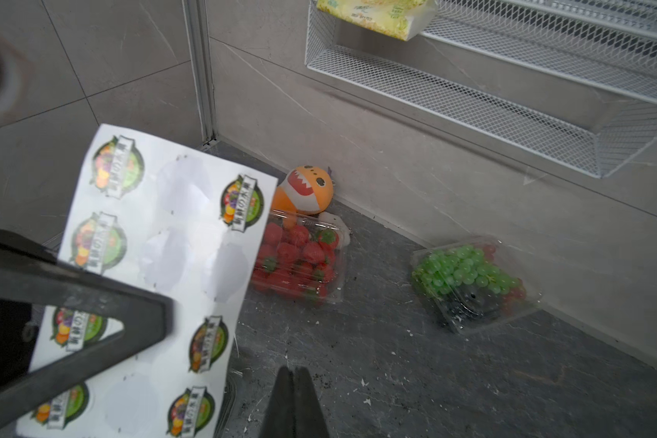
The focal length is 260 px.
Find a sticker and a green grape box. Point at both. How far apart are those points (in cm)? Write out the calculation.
Sticker: at (192, 409), depth ≈ 10.9 cm
Green grape box: at (469, 281), depth ≈ 45.8 cm
Offset across the image ≈ 34.9 cm
Depth offset = 45.8 − 10.9 = 34.9 cm
Distance = √(offset across the image² + depth offset²) = √(34.9² + 34.9²) = 49.4 cm
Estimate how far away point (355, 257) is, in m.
0.556
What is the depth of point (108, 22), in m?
0.468
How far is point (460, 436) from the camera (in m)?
0.383
